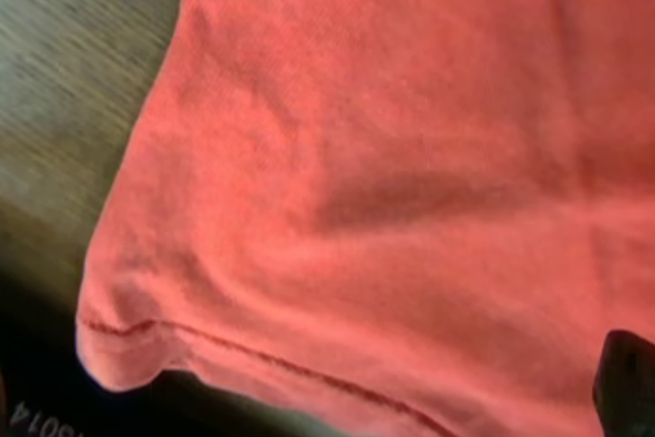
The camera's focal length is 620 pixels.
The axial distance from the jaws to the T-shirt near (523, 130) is 2.7 centimeters.
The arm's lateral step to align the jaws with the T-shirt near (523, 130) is 3.9 centimeters to the right.
